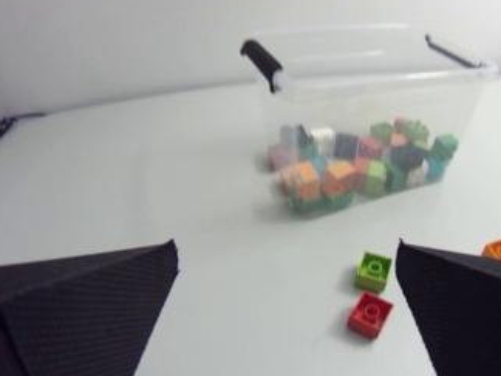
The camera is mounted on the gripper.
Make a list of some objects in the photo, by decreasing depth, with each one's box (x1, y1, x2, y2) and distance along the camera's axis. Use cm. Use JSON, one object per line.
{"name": "red toy block", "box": [268, 144, 297, 172], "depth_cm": 43.7}
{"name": "green toy block", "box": [383, 158, 407, 192], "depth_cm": 43.0}
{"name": "green toy block", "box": [430, 133, 458, 161], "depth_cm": 42.3}
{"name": "green toy block", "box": [322, 190, 354, 210], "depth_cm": 41.2}
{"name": "green toy block", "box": [363, 161, 387, 197], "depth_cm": 40.1}
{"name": "orange toy block", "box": [322, 161, 356, 197], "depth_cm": 38.4}
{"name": "red toy block", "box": [353, 156, 371, 192], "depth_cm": 38.3}
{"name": "green toy block", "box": [404, 121, 430, 142], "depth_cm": 37.8}
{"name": "orange toy block", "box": [280, 161, 320, 201], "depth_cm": 37.5}
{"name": "red toy block", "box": [357, 136, 383, 159], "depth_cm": 36.8}
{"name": "green toy block", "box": [370, 122, 394, 144], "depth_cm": 36.1}
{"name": "clear plastic storage box", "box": [241, 25, 498, 212], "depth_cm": 33.0}
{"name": "green toy block", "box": [354, 252, 393, 294], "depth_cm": 32.6}
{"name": "red toy block", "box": [348, 292, 393, 339], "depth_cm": 29.8}

